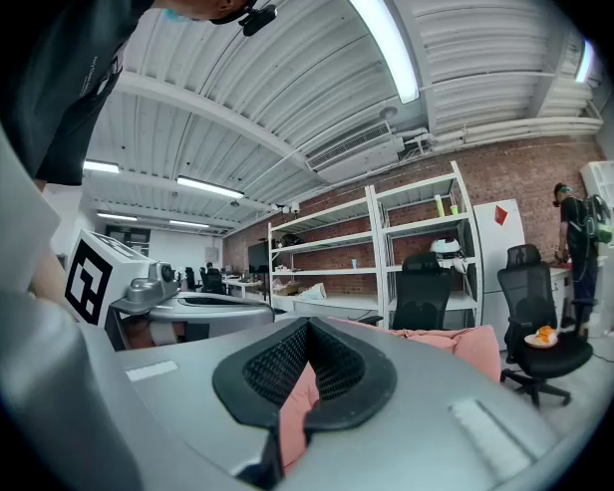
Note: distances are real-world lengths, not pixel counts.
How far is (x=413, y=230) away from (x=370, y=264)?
0.848 meters

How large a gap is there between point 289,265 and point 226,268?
3506 mm

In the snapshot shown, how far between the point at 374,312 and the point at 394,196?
162.5cm

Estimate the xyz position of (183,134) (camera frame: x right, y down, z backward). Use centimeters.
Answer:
(-169.6, -152.2, -145.8)

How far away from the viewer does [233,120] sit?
1.313 metres

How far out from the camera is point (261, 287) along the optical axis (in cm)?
379.2

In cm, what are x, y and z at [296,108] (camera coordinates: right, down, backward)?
(-12.4, -160.8, -140.7)

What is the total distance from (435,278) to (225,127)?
2808 mm

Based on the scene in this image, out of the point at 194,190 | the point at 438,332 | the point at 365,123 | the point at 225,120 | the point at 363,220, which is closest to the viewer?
the point at 438,332

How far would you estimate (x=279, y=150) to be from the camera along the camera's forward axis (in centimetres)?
190.0

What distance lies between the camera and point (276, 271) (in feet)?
8.952

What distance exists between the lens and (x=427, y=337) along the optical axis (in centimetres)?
36.9

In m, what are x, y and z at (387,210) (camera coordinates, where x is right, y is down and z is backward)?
(1.200, -0.523, -2.081)

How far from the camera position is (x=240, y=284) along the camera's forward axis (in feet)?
11.895

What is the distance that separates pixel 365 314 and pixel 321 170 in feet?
7.661

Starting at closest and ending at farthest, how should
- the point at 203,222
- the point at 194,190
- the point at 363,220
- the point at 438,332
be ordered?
1. the point at 438,332
2. the point at 363,220
3. the point at 194,190
4. the point at 203,222

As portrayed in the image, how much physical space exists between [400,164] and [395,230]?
4.023ft

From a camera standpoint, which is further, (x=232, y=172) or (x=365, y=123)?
(x=232, y=172)

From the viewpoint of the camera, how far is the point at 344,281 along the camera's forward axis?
244.9 cm

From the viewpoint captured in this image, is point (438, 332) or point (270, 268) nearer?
point (438, 332)

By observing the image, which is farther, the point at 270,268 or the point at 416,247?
the point at 270,268

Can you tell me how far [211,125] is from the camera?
147.4 cm

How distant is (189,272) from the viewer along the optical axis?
4.829 metres
